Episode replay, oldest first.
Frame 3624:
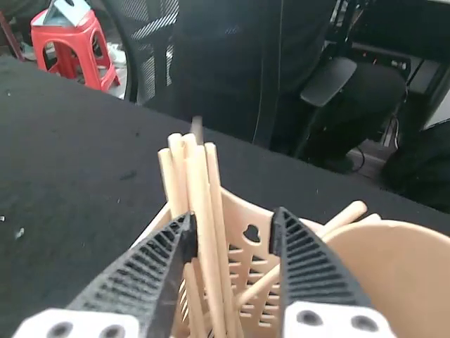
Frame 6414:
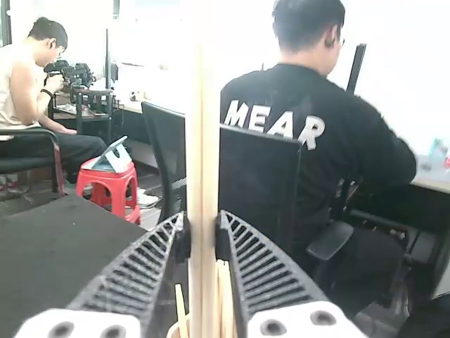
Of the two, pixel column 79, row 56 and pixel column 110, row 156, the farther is pixel column 79, row 56.
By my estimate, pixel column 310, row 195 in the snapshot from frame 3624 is 347 millimeters from the camera.
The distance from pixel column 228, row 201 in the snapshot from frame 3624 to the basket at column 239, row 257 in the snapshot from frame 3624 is 39 millimeters.
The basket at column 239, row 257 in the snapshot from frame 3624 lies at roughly 187 millimeters from the camera.
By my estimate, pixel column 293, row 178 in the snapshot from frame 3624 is 362 millimeters from the camera.
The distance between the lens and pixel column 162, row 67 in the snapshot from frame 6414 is 2036 millimeters.
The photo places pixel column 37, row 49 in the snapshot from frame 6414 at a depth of 1539 millimeters.
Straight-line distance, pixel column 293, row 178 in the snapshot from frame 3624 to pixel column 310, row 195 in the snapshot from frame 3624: 28 millimeters.
